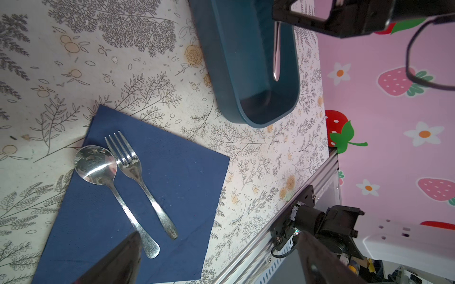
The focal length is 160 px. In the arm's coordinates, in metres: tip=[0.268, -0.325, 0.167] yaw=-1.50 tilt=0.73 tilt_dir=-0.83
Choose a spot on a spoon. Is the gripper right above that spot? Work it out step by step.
Spoon: at (96, 164)
Where the gripper would land: (154, 185)
Error right in the image ≈ -0.062 m
Error up in the image ≈ 0.033 m
Image right, in the arm's axes = (cos(yaw), sin(yaw)) = (cos(-1.50), sin(-1.50)) = (0.071, -0.997)
Image up, in the arm's axes = (-sin(yaw), cos(yaw)) = (0.997, 0.071)
Move = error right · image right + error up · image up = -0.062 · (0.071, -0.997) + 0.033 · (0.997, 0.071) = (0.028, 0.064) m
Target = tip + move = (0.268, -0.325) + (0.028, 0.064) = (0.296, -0.261) m
Length of the move = √(0.028² + 0.064²) = 0.070 m
Lined up (within 0.02 m)? 0.070 ≥ 0.02, so no
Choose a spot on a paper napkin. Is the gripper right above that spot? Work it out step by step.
Paper napkin: at (172, 177)
Where the gripper would land: (154, 185)
Error right in the image ≈ 0.026 m
Error up in the image ≈ 0.007 m
Image right, in the arm's axes = (cos(yaw), sin(yaw)) = (cos(-1.50), sin(-1.50)) = (0.071, -0.997)
Image up, in the arm's axes = (-sin(yaw), cos(yaw)) = (0.997, 0.071)
Move = error right · image right + error up · image up = 0.026 · (0.071, -0.997) + 0.007 · (0.997, 0.071) = (0.009, -0.025) m
Target = tip + move = (0.268, -0.325) + (0.009, -0.025) = (0.277, -0.350) m
Length of the move = √(0.009² + (-0.025)²) = 0.027 m
Lined up (within 0.02 m)? 0.027 ≥ 0.02, so no
